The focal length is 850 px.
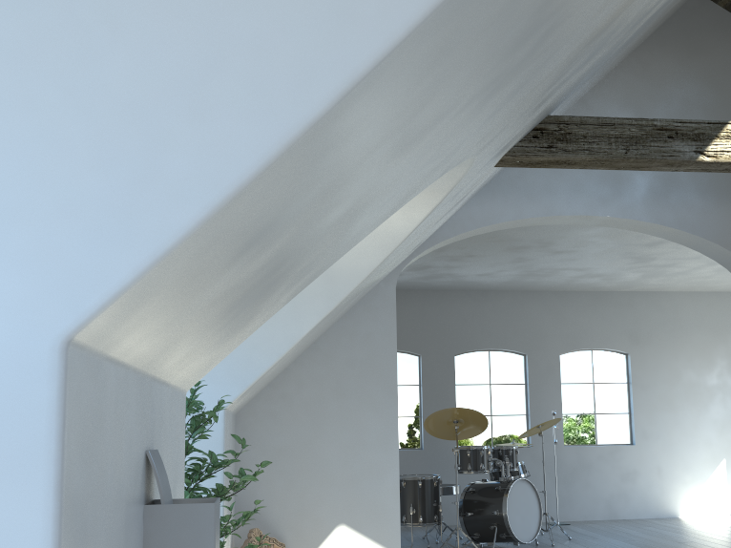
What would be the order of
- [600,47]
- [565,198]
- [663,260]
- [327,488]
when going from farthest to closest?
[663,260] > [565,198] > [327,488] > [600,47]

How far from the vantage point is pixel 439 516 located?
8126 millimetres

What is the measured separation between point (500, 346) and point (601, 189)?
206 inches

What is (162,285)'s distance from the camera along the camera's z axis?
1095mm

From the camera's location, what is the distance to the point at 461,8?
1.10 m

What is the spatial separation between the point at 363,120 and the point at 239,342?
3.82ft

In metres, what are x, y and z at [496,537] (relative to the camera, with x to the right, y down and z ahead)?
(1.28, 2.57, 8.12)

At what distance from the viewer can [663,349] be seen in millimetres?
11011

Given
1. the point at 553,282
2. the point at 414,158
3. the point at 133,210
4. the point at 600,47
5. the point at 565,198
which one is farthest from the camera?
the point at 553,282

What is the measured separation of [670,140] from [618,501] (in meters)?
7.24

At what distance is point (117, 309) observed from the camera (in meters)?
1.02

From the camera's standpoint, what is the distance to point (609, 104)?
5894 mm

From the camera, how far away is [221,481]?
13.2ft

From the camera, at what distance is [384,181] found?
1852mm

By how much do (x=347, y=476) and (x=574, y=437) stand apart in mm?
6265

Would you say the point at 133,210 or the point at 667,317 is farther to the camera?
the point at 667,317

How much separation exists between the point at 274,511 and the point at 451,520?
5.64 m

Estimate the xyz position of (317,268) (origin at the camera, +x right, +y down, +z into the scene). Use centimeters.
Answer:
(-13, -1, 223)

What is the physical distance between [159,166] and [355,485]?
14.7 feet

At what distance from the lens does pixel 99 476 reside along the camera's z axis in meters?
1.14

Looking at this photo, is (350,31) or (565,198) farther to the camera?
(565,198)

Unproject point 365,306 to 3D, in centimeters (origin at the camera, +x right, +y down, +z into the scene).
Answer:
(0, 21, 545)

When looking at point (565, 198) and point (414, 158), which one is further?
point (565, 198)
